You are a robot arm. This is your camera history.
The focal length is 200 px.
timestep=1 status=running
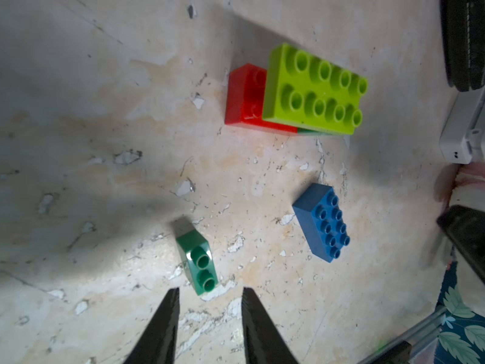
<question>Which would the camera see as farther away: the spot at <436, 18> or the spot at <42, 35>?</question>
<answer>The spot at <436, 18>.</answer>
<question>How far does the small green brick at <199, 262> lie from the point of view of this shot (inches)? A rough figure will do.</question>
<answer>Roughly 5 inches.</answer>
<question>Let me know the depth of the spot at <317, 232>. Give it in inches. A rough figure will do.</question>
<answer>Roughly 7 inches.</answer>
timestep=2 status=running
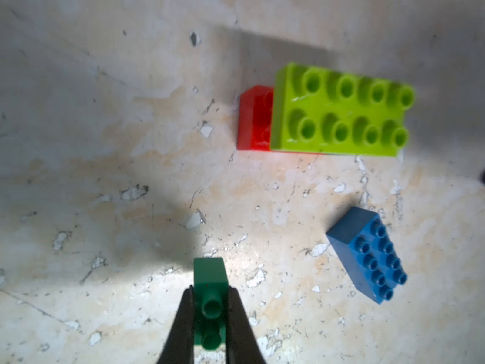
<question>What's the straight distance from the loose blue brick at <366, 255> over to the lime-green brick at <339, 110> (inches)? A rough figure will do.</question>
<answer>Roughly 4 inches.</answer>
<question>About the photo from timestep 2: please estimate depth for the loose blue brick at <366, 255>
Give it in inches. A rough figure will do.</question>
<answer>Roughly 6 inches.</answer>
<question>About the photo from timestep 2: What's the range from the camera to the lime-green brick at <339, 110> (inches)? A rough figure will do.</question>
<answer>Roughly 4 inches.</answer>
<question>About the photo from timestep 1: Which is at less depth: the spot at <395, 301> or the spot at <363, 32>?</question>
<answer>The spot at <363, 32>.</answer>
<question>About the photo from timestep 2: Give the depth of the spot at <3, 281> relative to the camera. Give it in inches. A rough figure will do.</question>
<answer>Roughly 3 inches.</answer>
